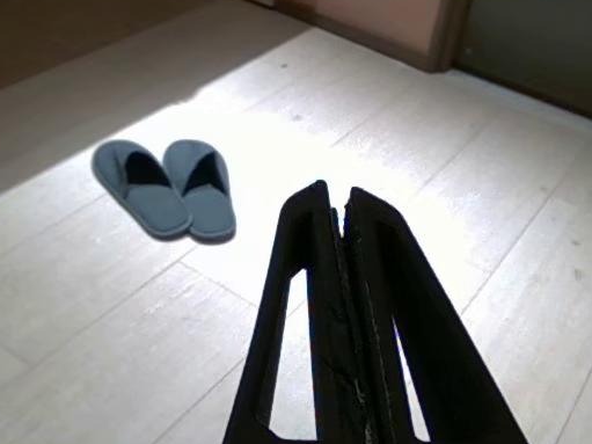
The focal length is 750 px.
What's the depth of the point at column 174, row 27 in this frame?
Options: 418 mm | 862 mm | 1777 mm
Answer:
1777 mm
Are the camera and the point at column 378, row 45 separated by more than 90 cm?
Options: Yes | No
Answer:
Yes
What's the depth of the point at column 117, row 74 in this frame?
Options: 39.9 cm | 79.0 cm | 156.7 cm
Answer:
156.7 cm
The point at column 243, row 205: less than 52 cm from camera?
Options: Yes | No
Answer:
No
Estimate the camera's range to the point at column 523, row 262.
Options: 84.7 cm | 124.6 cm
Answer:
124.6 cm
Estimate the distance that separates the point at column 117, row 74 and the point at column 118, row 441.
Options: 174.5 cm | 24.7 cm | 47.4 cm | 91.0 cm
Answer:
91.0 cm
